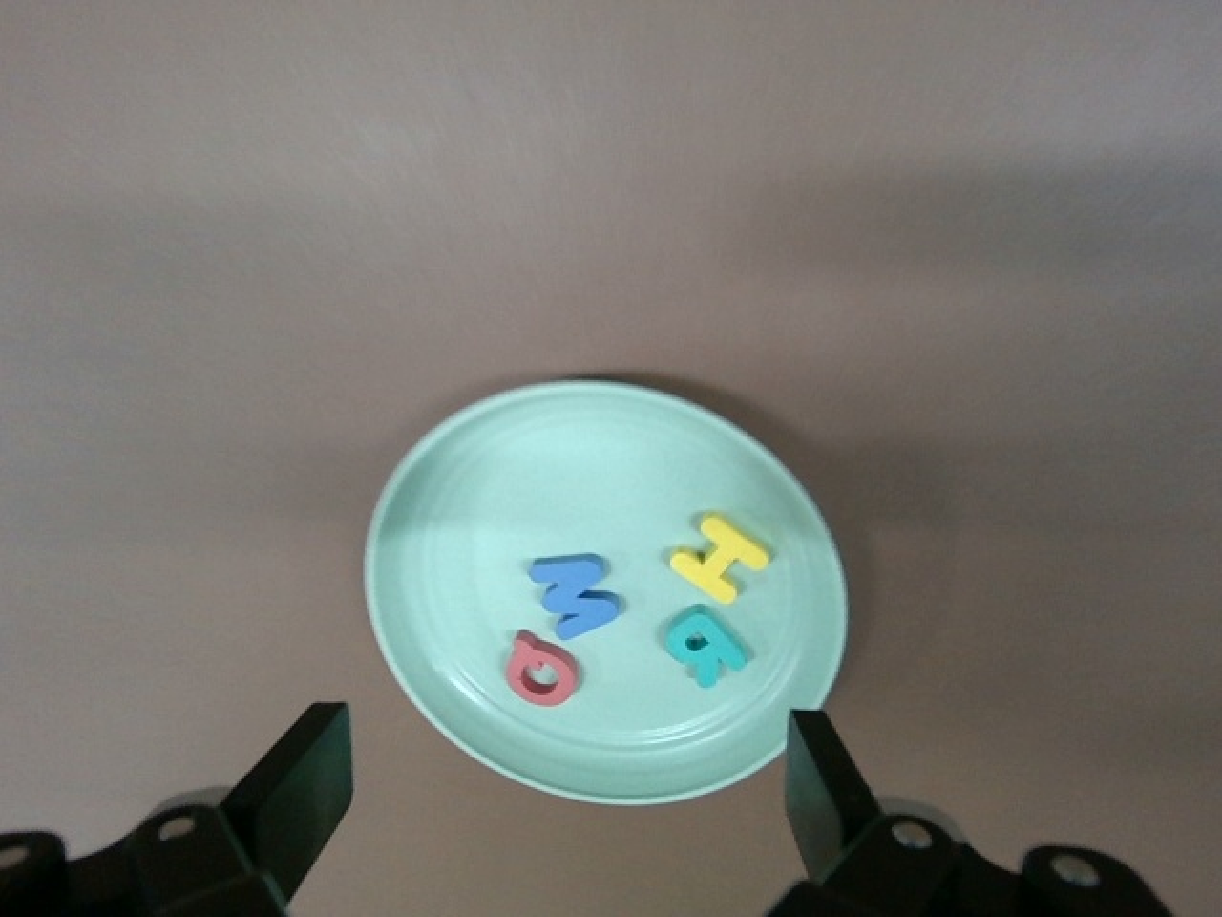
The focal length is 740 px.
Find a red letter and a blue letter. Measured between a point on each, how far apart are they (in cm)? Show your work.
Red letter: pixel (541, 669), depth ≈ 34.7 cm
Blue letter: pixel (575, 597), depth ≈ 32.5 cm
Gap in the image plane ≈ 4.2 cm
Depth gap = 34.7 − 32.5 = 2.2 cm
Straight-line distance = √(gap in the image plane² + depth gap²) = √(4.2² + 2.2²) = 4.7 cm
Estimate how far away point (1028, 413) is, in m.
0.28
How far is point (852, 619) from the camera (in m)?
0.32
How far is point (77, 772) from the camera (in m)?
0.42
